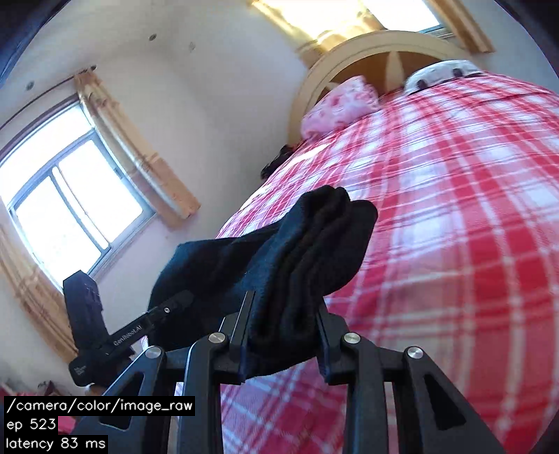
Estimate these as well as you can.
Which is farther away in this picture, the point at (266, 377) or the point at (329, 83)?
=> point at (329, 83)
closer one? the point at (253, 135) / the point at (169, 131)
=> point at (169, 131)
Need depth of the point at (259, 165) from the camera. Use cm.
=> 218
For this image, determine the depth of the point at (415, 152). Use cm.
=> 37
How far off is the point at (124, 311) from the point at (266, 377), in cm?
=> 148
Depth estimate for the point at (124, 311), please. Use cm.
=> 115
